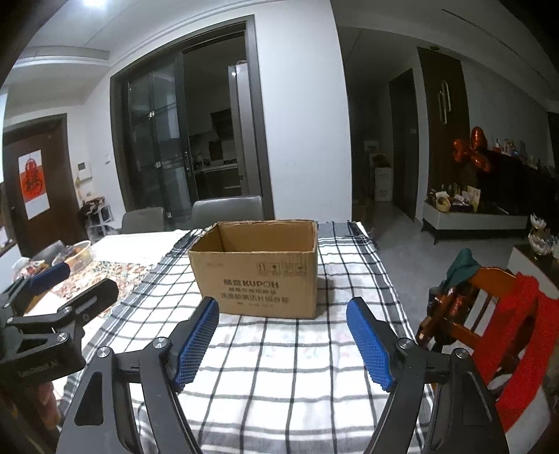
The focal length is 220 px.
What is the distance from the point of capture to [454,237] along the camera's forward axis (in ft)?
6.475

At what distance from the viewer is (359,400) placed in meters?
0.231

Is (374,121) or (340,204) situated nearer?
(340,204)

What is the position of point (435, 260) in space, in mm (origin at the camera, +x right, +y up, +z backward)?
(1472, -193, -1702)

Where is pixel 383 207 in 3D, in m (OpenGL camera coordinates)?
(1.596, 0.526, -3.134)

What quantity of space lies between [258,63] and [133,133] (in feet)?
4.510

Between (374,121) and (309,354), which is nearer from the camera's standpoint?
(309,354)

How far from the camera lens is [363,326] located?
9.7cm

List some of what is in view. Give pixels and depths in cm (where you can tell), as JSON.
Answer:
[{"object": "box", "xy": [258, 275], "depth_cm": 36.3}, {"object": "wooden chair", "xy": [494, 281]}]

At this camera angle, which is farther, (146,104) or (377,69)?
(377,69)

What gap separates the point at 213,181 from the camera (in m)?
3.556

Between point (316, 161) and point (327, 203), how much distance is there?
0.328m

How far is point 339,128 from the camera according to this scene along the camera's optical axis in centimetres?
131.5

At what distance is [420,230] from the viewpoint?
7.447ft

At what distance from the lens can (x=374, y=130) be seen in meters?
3.121

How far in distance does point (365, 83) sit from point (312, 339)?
396.1cm

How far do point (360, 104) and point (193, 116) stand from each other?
117.26 inches

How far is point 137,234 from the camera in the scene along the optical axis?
0.971 meters
